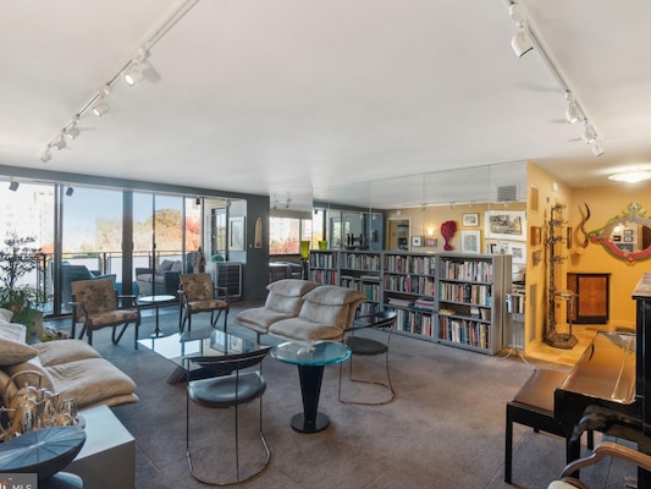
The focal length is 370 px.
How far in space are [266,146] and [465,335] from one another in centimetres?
351

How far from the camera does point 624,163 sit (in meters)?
4.64

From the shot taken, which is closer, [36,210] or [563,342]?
[563,342]

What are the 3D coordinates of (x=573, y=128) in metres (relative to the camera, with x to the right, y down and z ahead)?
(2.32, -1.08, 3.30)

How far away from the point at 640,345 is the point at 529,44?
1.43 m

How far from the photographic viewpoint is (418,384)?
364 cm

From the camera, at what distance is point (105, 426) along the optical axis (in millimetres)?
2142

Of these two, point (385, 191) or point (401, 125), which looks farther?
point (385, 191)

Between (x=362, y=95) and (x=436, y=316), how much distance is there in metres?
3.45

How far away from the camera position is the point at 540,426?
2028 mm

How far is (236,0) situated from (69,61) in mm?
1341

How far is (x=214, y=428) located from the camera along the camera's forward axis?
110 inches

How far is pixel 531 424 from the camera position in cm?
206

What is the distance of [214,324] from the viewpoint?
5.95 meters

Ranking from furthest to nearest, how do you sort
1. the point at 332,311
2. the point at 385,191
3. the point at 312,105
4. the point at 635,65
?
the point at 385,191, the point at 332,311, the point at 312,105, the point at 635,65

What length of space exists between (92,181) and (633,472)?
25.3ft

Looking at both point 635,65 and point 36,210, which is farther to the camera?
point 36,210

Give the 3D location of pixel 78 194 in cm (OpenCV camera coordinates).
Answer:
(-429, -87, 660)

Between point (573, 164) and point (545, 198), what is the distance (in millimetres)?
592

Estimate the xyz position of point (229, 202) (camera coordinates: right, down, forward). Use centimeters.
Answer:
(-221, -98, 856)

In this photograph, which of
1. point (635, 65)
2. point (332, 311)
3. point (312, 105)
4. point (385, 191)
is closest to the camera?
point (635, 65)

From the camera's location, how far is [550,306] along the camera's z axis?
17.7 feet

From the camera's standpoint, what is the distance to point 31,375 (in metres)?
2.20
